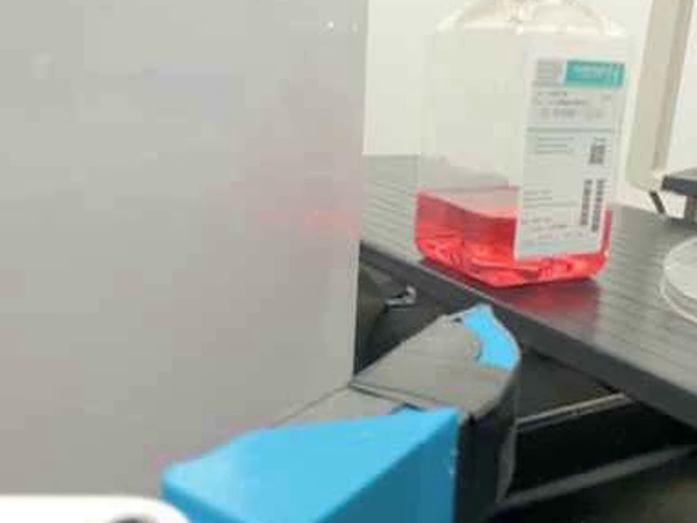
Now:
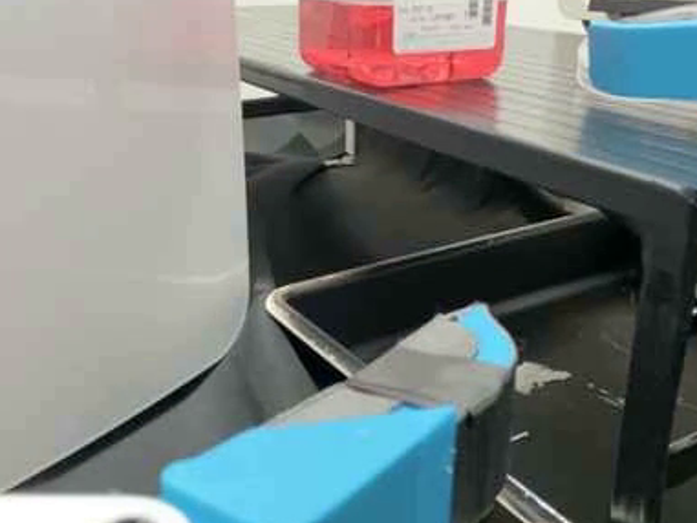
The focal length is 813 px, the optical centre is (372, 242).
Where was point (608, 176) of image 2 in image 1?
out of view
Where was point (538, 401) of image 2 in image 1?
out of view
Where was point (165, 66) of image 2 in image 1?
[302, 258]
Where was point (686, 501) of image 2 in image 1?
out of view
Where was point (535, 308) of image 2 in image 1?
[613, 480]
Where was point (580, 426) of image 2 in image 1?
out of view
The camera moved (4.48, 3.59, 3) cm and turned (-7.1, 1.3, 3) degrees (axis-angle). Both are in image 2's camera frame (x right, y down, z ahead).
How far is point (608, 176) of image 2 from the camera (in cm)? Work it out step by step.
In image 1: out of view, so can't triangulate
Depth by eye ≈ 22.5 cm
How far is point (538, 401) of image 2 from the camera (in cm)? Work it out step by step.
In image 1: out of view, so can't triangulate
Depth by eye ≈ 40.3 cm
